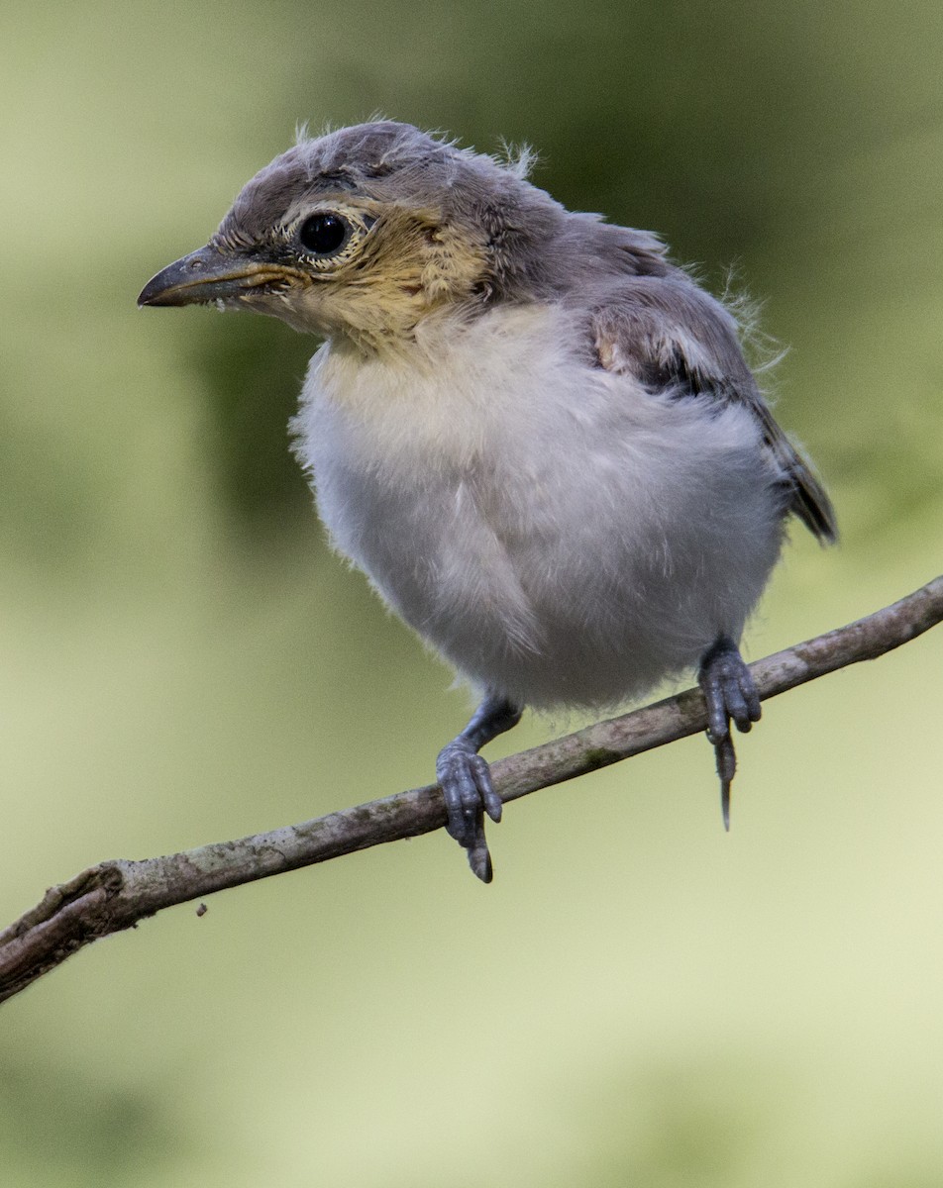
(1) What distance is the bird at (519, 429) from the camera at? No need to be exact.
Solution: About 19 cm.
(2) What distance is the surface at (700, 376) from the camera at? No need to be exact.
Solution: About 20 cm.
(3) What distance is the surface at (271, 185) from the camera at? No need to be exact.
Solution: About 19 cm.
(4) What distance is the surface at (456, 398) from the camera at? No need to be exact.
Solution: About 19 cm.
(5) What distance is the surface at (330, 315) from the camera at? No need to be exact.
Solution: About 19 cm.
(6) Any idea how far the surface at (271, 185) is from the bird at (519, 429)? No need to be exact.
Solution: Around 3 cm.
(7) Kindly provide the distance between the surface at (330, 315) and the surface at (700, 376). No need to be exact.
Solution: I get 4 cm.
